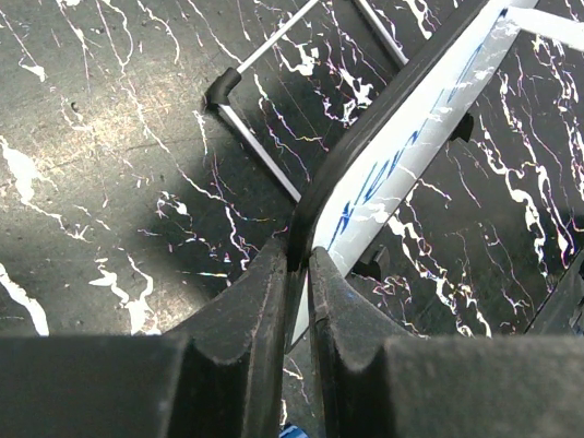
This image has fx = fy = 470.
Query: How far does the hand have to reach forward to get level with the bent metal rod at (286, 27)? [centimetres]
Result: 21.5
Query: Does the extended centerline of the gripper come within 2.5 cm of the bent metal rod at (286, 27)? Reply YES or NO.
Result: NO
